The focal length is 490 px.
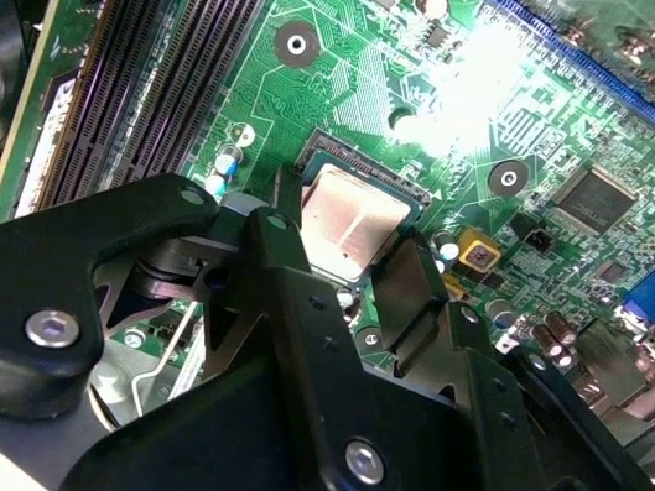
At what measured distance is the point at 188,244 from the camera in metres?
0.104

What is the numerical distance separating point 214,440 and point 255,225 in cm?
5.6

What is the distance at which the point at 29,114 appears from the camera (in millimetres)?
104

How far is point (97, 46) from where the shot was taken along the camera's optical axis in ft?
0.402

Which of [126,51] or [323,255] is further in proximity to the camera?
[323,255]

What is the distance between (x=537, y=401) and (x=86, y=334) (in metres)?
0.099

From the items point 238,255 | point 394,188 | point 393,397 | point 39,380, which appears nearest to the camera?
point 39,380

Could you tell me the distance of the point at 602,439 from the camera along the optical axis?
0.345 feet

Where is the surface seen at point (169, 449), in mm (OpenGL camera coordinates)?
(-19, -25, -58)

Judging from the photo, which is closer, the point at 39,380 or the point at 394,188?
the point at 39,380

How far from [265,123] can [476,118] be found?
6.1cm

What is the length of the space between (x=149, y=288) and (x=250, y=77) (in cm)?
6.6

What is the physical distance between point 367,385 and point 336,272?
85mm

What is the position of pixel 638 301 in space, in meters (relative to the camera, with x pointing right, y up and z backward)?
(0.108, -0.019, -0.173)

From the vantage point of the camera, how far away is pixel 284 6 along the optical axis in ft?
0.414

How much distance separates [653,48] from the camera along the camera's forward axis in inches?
3.33

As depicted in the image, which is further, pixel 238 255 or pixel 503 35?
pixel 503 35

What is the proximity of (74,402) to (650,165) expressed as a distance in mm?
165

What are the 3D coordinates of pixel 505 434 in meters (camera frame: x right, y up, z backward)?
(0.030, -0.032, -0.084)

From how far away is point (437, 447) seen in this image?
80 mm

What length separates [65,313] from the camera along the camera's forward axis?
0.067m

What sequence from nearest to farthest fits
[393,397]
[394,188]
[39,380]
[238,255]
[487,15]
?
[39,380]
[393,397]
[238,255]
[487,15]
[394,188]

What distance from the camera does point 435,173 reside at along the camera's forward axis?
151 mm
